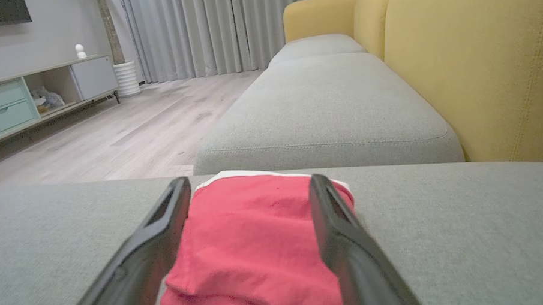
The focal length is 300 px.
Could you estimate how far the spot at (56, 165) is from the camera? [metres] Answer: Looks like 1.615 m.
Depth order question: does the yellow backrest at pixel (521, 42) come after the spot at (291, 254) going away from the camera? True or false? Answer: true
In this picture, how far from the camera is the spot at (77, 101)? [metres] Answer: Looks like 2.477 m.
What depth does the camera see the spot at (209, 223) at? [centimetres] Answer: Roughly 24.0 cm.
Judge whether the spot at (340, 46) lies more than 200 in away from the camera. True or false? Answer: false
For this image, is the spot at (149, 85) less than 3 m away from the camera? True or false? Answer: false
